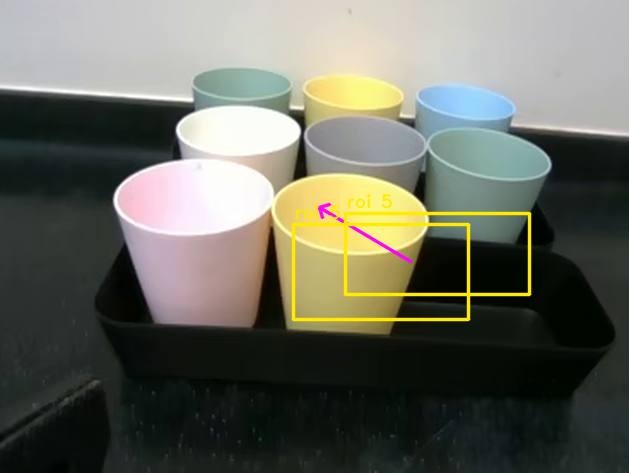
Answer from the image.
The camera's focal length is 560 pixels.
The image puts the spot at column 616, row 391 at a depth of 292 millimetres.
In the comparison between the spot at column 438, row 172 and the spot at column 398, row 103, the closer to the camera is the spot at column 438, row 172.
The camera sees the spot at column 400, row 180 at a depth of 327 millimetres.
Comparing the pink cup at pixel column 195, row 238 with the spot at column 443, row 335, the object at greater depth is the spot at column 443, row 335.
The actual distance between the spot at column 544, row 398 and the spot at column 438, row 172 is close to 138 millimetres.
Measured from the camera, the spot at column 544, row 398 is 284 millimetres away.
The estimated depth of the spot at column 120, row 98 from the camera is 488 millimetres.
